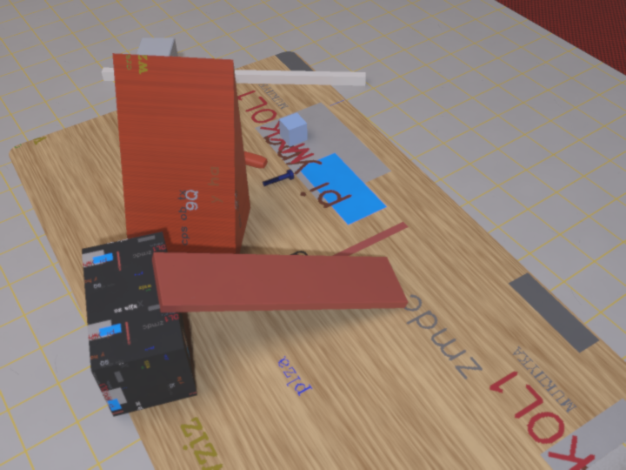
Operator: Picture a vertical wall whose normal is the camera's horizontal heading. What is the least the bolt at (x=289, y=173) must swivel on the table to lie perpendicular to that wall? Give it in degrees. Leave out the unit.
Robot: 64
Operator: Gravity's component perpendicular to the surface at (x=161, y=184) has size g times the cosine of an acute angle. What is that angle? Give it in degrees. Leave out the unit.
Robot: 65
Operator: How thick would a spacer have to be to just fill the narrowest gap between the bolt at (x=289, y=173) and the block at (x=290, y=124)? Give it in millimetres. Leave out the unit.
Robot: 38
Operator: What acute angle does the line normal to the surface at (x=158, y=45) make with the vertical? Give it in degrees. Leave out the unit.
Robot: 0
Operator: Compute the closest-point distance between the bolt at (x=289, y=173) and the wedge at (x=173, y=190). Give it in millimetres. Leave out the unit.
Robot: 24
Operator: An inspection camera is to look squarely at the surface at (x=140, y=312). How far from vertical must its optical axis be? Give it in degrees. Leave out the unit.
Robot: 0
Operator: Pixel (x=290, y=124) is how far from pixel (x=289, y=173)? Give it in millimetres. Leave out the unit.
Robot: 53
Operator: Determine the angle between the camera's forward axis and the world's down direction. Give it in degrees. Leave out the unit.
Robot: 42
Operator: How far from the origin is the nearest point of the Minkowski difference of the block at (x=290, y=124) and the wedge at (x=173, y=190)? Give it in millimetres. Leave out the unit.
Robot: 85
